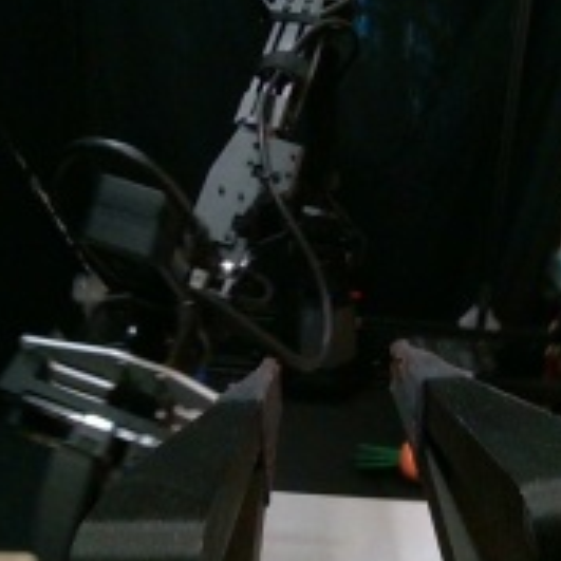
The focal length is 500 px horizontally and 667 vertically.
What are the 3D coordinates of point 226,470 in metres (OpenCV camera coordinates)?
(-0.009, 0.025, 0.087)

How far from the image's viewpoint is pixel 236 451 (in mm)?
94

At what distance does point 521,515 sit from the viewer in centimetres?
7.1

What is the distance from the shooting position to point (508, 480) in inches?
2.92

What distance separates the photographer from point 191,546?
7.2cm

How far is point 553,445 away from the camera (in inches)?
3.13

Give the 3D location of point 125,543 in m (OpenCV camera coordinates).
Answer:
(-0.022, 0.028, 0.073)

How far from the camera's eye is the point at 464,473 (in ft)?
0.307

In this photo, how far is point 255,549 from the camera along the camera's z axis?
11.2cm

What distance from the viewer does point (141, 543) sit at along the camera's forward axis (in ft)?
0.238

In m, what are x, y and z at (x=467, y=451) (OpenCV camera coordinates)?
(0.035, 0.024, 0.091)

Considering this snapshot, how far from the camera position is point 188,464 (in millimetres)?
90
